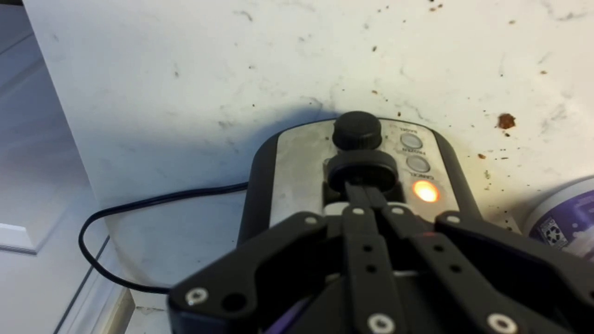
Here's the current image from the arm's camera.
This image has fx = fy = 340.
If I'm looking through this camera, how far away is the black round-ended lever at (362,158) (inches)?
6.9 in

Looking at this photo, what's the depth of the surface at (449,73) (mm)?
215 mm

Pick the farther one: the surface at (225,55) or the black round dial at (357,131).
the surface at (225,55)

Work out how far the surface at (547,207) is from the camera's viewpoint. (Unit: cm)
26.7 cm

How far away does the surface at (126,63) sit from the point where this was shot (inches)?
8.9 in

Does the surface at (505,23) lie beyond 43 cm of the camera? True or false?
false

